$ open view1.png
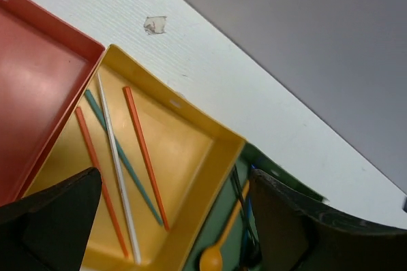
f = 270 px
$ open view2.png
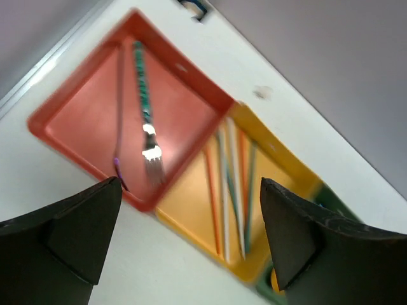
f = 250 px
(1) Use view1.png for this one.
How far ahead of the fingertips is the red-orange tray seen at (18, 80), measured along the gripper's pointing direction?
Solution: 0.132 m from the fingertips.
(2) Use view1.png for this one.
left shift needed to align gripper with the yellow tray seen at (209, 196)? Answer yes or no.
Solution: no
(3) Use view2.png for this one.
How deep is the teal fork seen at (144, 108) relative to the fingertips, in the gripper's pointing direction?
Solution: The teal fork seen at (144, 108) is 0.208 m ahead.
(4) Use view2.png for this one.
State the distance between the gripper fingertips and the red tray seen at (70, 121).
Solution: I estimate 0.268 m.
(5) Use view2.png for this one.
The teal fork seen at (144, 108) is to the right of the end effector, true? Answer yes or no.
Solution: no
